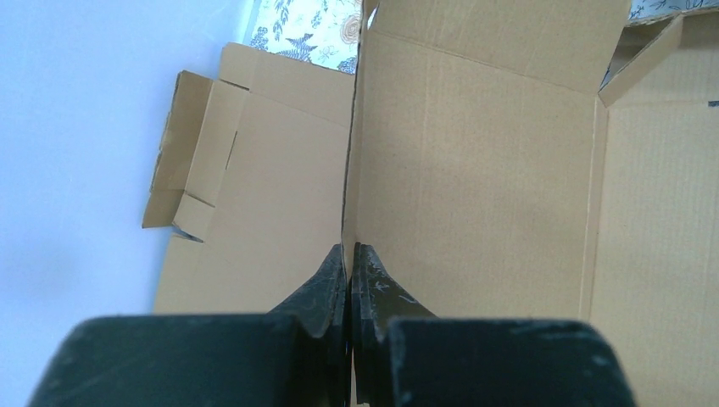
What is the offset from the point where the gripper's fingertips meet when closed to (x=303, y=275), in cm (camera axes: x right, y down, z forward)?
(-7.1, 6.6, 30.6)

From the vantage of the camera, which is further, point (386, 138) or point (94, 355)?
point (386, 138)

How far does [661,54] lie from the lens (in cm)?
28.0

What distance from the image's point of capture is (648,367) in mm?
278

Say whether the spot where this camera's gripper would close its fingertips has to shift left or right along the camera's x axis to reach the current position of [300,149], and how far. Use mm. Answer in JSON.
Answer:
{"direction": "left", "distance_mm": 75}

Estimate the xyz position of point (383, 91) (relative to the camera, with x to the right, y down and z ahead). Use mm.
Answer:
(15, -80, 251)

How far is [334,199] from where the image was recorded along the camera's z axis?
433 millimetres

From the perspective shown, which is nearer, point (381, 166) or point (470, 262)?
point (381, 166)

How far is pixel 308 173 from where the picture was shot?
0.45 meters

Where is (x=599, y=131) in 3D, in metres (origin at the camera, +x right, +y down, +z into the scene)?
(0.202, -0.065, 0.307)

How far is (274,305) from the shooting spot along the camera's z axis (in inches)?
18.85

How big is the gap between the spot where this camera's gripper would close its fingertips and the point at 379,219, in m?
0.10

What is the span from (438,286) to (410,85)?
0.485 ft

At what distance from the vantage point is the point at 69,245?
0.48 m

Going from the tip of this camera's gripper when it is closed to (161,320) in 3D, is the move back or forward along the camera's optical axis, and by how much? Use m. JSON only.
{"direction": "back", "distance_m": 0.116}

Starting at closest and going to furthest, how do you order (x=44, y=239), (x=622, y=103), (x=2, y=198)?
(x=622, y=103) < (x=2, y=198) < (x=44, y=239)

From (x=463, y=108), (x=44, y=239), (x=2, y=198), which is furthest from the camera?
(x=44, y=239)

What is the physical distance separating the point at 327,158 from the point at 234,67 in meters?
0.22

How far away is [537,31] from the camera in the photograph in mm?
271

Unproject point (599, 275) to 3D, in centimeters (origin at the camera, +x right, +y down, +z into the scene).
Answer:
(20.0, 5.7, 30.4)

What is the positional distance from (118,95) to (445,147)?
430mm

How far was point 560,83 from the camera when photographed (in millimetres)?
293

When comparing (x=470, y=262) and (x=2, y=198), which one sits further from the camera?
(x=2, y=198)

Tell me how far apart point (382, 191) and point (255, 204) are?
296 mm

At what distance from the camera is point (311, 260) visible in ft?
1.48

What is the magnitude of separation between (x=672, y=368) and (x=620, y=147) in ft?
0.57

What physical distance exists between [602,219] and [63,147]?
583 mm
